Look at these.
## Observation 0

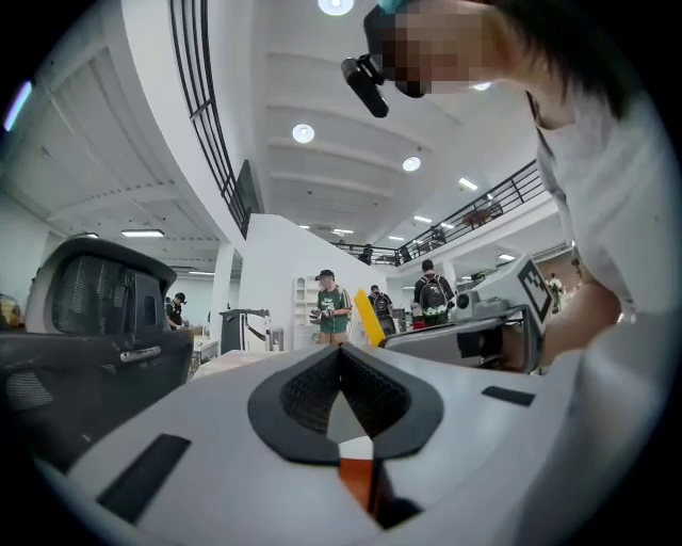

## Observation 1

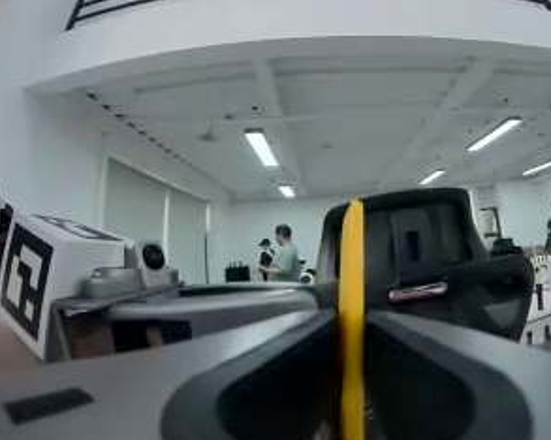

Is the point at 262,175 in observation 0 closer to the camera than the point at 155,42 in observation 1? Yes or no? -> no
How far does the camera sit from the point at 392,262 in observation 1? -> approximately 42 cm
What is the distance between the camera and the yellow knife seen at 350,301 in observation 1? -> approximately 10 cm
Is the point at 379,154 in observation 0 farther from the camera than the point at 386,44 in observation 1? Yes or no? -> yes
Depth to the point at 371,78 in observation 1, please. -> approximately 236 cm
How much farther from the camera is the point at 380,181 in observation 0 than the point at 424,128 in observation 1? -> 164 cm
